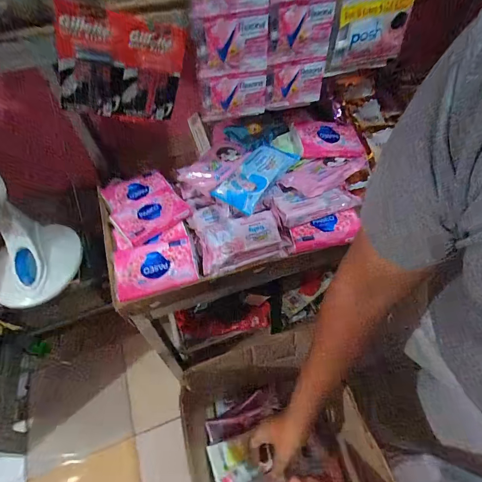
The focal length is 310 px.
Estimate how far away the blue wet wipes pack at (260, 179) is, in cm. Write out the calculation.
Opposite edges: (278, 149), (229, 205)
Physical size ≈ 17.1 cm
Size in pixels = √((278 − 229)² + (205 − 149)²) = 74 px
Depth = focal length × physical size / size in pixels = 310 × 17.1 / 74 = 71.6 cm
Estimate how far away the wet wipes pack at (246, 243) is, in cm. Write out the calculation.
Opposite edges: (201, 254), (278, 230)
Physical size ≈ 17.2 cm
Size in pixels = √((278 − 201)² + (254 − 230)²) = 81 px
Depth = focal length × physical size / size in pixels = 310 × 17.2 / 81 = 65.8 cm
